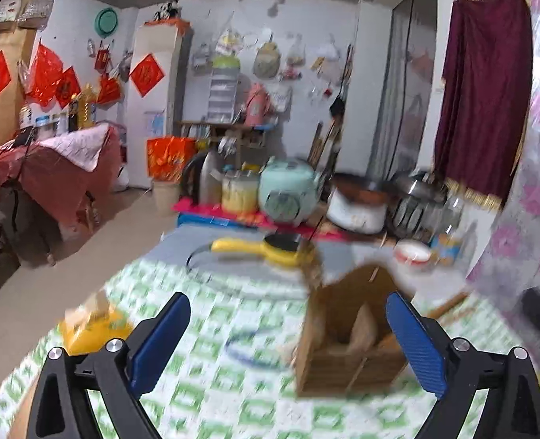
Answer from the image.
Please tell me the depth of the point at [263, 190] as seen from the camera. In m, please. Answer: 0.867
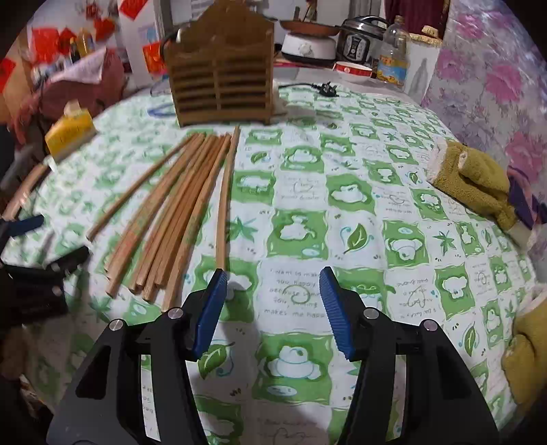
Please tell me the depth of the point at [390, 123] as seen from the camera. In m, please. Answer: 0.303
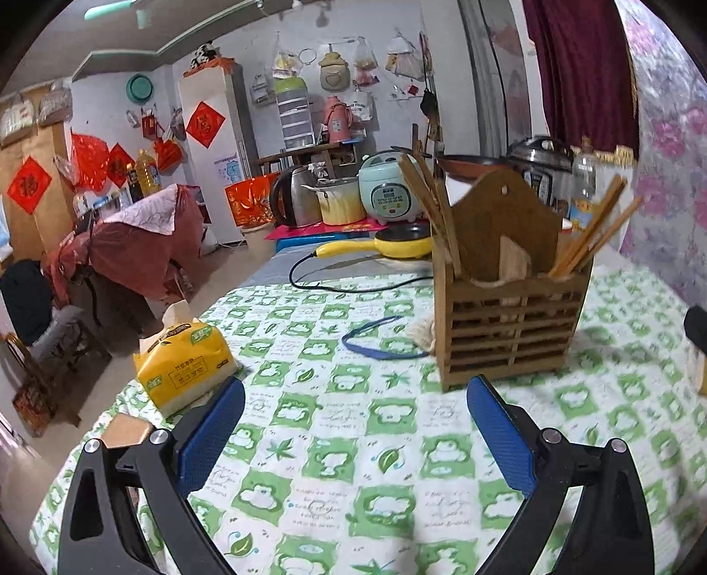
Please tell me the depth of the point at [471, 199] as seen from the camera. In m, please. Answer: 0.224
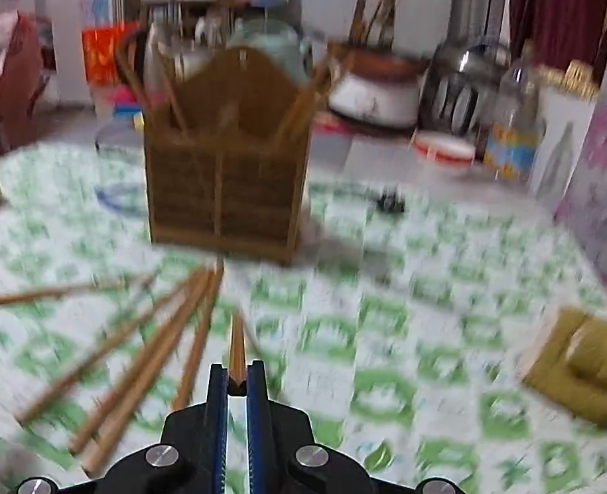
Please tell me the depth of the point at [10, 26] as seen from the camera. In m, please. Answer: 1.327
